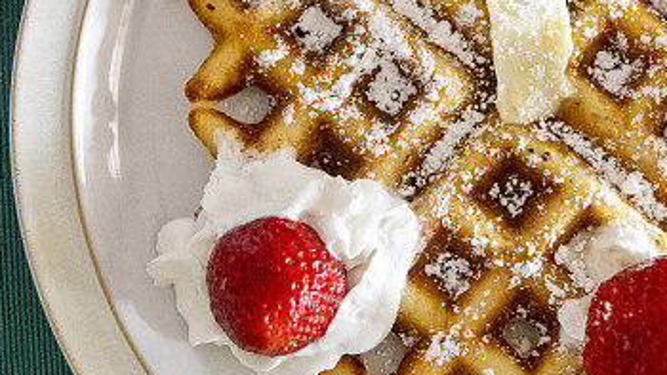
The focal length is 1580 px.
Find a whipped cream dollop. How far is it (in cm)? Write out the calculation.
Pixel: (330, 216)
Edge pixels: (161, 233), (408, 267)
Apparent size = √((408 - 161)² + (267 - 233)²) = 249 px
Actual size ≈ 6.2 cm
Distance from the camera = focal length × actual size / apparent size = 1580 × 6.2 / 249 = 39.3 cm
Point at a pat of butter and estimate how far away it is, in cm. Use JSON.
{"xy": [530, 48], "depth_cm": 39.0}
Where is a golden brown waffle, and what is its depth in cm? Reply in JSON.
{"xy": [444, 77], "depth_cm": 39.6}
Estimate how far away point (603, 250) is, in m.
0.395
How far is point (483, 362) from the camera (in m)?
0.396
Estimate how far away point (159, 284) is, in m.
0.411
